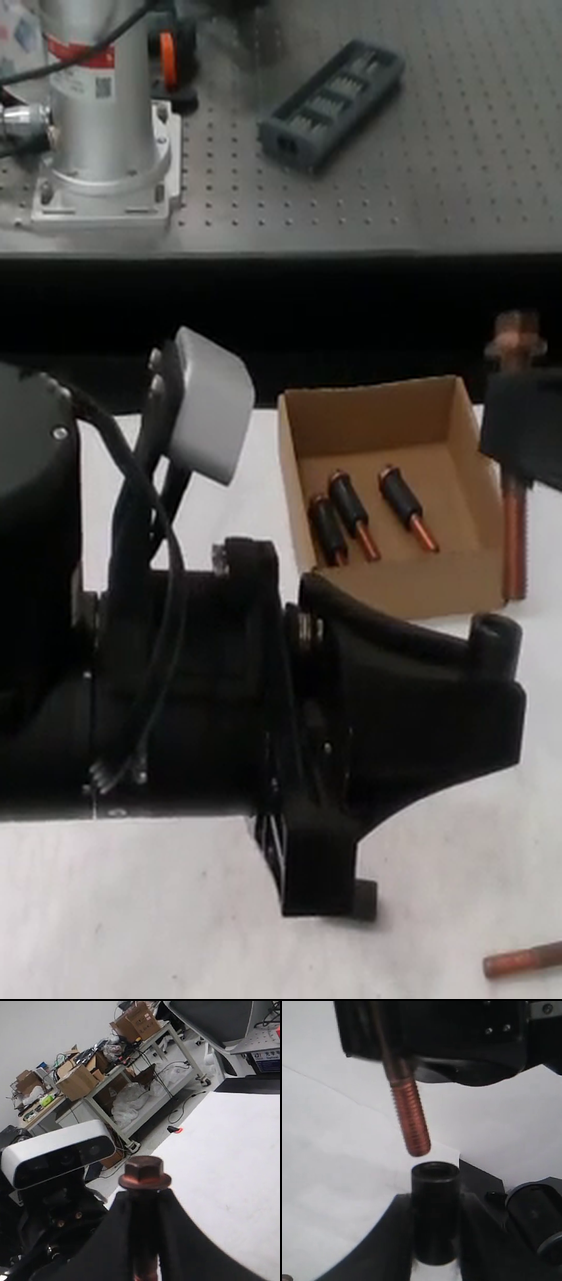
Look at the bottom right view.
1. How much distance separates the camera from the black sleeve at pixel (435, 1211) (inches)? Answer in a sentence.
Relative to the camera, the black sleeve at pixel (435, 1211) sits at a depth of 4.1 inches.
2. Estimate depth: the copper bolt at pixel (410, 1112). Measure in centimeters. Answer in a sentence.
From the lens, the copper bolt at pixel (410, 1112) is about 13.0 centimeters away.
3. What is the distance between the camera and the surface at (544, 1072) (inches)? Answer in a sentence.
Seen from the camera, the surface at (544, 1072) lies at a depth of 22.5 inches.
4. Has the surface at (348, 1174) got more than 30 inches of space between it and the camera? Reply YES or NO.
NO
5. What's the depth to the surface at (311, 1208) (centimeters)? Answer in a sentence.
The surface at (311, 1208) is at a depth of 39.4 centimeters.
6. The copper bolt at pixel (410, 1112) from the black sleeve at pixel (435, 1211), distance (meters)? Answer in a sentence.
The distance of the copper bolt at pixel (410, 1112) from the black sleeve at pixel (435, 1211) is about 0.045 meters.
